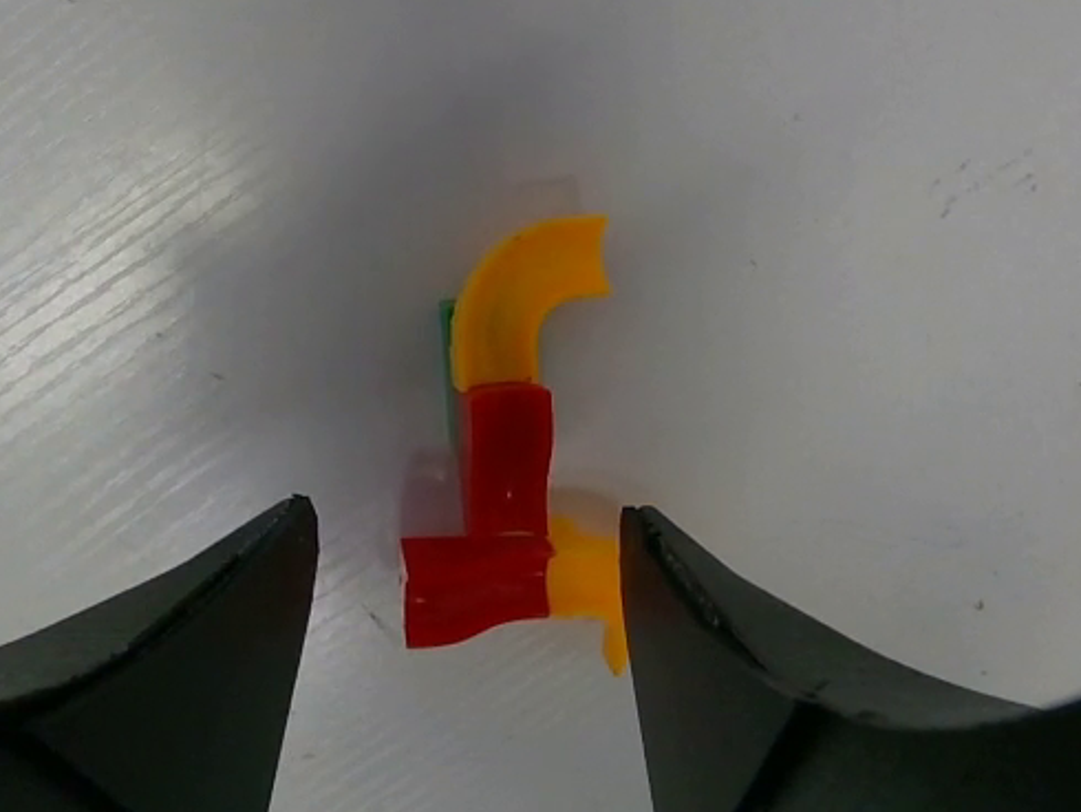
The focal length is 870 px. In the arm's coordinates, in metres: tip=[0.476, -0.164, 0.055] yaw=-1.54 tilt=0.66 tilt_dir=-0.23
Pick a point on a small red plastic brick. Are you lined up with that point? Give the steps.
Small red plastic brick: at (506, 418)
Where the gripper would land if lowered vertically: (437, 454)
Error right in the picture ~ 0.010 m
Error up in the picture ~ 0.014 m
Picture right, in the arm's axes = (cos(yaw), sin(yaw)) = (cos(-1.54), sin(-1.54)) = (0.031, -1.000)
Picture up, in the arm's axes = (-sin(yaw), cos(yaw)) = (1.000, 0.031)
Move = error right * picture right + error up * picture up = 0.010 * (0.031, -1.000) + 0.014 * (1.000, 0.031) = (0.014, -0.010) m
New position = tip + move = (0.476, -0.164) + (0.014, -0.010) = (0.490, -0.174) m
Length of the move = sqrt(0.014**2 + (-0.010)**2) = 0.017 m
Lined up (within 0.02 m)? 0.017 < 0.02, so yes
